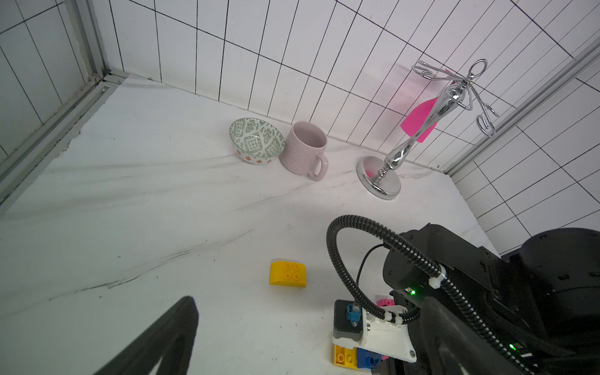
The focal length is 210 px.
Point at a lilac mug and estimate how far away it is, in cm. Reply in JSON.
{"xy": [301, 155], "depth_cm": 46.8}
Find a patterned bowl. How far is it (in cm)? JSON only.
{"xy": [257, 141], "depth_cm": 48.0}
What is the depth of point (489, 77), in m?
0.619
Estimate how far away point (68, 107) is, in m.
0.410
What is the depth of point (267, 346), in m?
0.291
